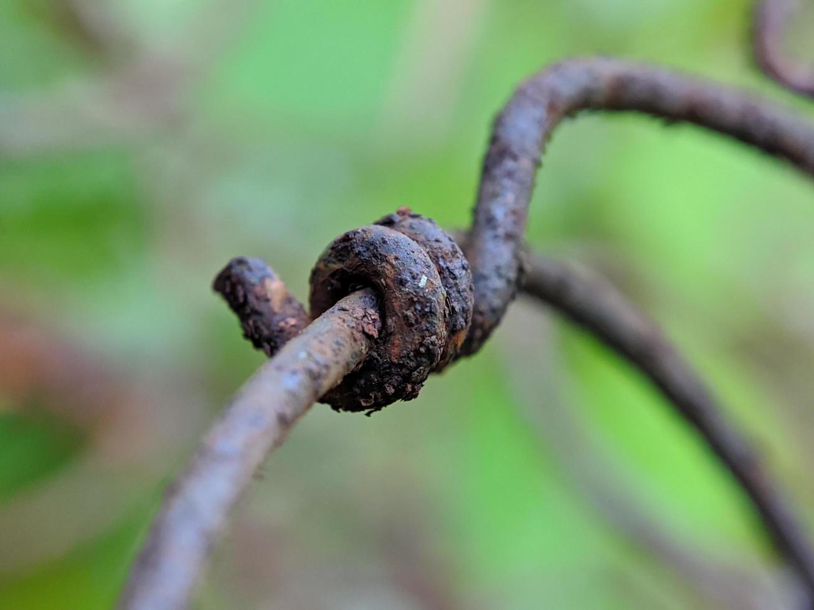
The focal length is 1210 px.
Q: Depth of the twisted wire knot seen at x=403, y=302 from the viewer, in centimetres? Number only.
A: 6.3
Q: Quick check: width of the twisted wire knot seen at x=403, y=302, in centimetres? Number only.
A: 1.0
